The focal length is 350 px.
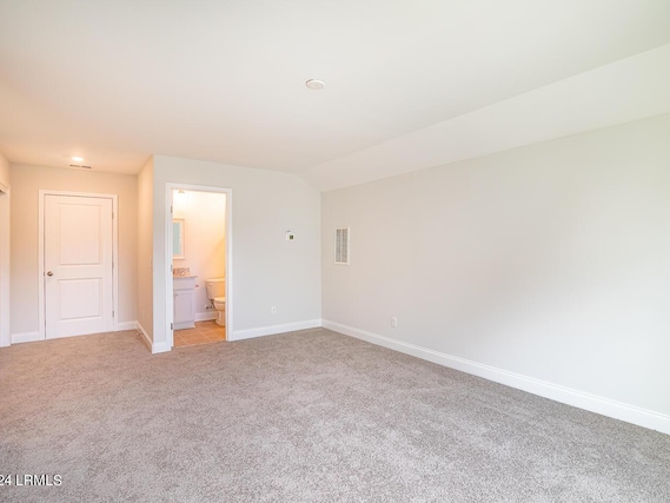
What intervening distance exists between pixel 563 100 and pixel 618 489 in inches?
99.1

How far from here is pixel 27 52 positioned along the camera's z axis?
215cm

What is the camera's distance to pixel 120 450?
2.32 metres

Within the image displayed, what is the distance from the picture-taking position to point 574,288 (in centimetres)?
288

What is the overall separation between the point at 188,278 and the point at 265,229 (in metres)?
1.64

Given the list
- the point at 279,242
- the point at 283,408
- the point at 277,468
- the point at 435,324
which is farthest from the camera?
the point at 279,242

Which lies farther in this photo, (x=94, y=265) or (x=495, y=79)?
(x=94, y=265)

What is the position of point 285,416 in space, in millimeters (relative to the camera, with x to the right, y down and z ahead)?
(-384, 1289, 2772)

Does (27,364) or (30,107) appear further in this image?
(27,364)

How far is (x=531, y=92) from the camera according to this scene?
2582 mm

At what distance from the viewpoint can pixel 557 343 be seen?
2973 mm

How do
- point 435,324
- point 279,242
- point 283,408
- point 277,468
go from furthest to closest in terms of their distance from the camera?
point 279,242 → point 435,324 → point 283,408 → point 277,468

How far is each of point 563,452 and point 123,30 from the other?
3594 millimetres

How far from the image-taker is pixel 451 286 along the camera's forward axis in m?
3.84

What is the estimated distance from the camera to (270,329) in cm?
536

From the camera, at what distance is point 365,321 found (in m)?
5.00

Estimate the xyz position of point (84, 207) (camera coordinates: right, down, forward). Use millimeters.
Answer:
(-3769, -654, 5425)

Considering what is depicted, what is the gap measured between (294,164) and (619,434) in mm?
4388

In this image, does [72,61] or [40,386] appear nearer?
[72,61]

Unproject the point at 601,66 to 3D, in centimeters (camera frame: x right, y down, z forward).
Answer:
(171, -119, 222)

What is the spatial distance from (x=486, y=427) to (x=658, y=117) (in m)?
2.55

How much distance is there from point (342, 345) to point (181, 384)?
6.67 ft

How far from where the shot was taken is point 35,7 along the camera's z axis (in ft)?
5.75
